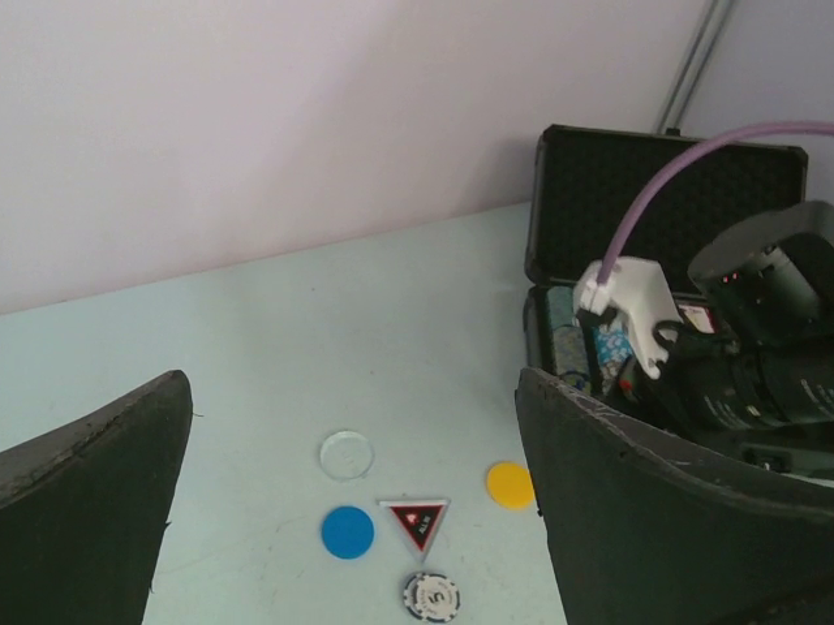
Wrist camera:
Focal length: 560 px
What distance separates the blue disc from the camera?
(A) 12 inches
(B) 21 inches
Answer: B
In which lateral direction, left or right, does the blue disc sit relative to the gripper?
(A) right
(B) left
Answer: B
